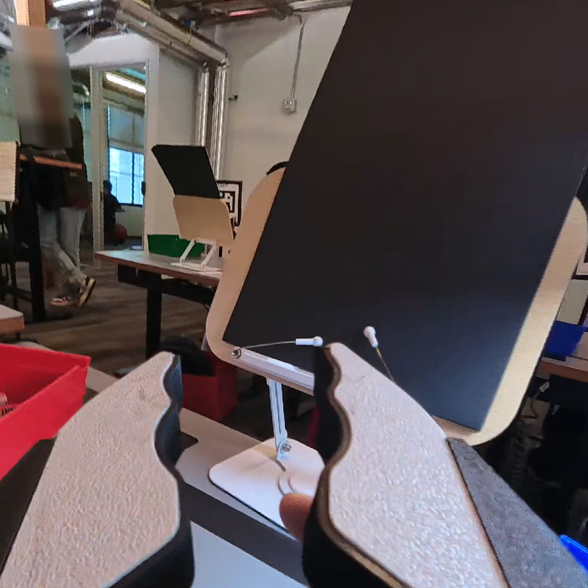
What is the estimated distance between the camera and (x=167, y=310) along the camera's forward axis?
436.3cm

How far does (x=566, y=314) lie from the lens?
4517 mm

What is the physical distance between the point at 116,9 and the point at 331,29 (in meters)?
2.018

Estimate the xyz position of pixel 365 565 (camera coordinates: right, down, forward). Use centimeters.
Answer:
(1.1, 4.1, 6.1)

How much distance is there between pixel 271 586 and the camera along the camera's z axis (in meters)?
0.345

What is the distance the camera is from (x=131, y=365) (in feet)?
9.116

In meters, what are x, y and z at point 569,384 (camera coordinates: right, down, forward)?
(0.864, 0.315, 1.469)

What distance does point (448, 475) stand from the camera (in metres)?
0.081

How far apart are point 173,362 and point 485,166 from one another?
40.4 centimetres

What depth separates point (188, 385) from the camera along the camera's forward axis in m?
2.052

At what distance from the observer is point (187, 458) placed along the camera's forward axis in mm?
531

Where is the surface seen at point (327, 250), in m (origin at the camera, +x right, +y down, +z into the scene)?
(0.030, -0.037, 0.488)

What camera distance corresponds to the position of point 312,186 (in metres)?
0.526

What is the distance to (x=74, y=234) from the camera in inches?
151.47
